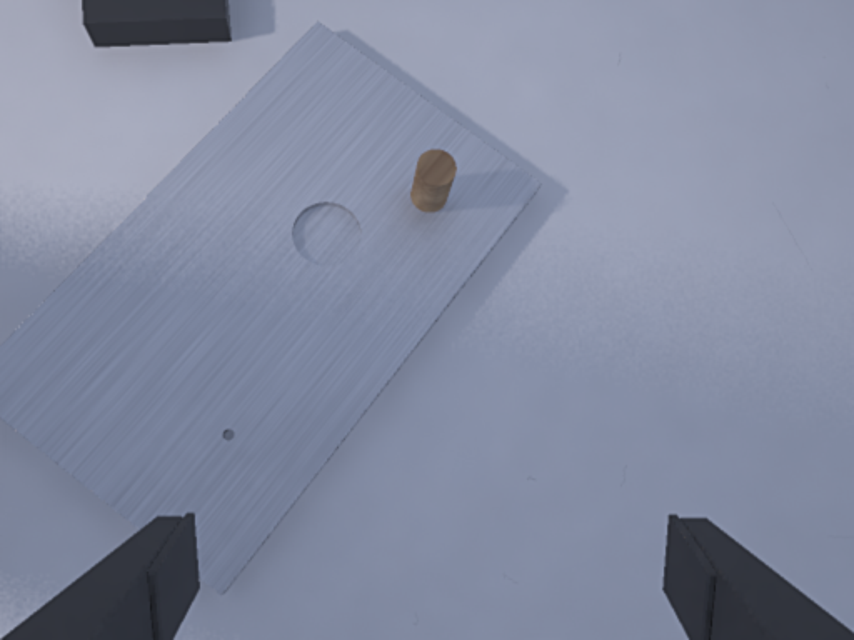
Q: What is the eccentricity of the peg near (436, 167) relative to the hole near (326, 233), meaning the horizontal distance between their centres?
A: 4.7 cm
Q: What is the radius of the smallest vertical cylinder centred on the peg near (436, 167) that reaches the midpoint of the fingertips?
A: 14.3 cm
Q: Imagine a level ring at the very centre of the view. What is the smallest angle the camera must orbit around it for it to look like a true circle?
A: 16°
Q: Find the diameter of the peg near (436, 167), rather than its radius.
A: 1.6 cm
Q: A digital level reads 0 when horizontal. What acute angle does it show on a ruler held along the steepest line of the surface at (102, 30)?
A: 89°
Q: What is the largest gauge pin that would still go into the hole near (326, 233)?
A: 2.9 cm
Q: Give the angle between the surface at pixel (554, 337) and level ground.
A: 0°
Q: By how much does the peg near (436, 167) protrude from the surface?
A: 2.7 cm
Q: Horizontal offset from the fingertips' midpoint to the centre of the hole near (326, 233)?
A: 12.6 cm
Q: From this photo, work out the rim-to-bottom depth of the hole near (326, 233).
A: 0.4 cm
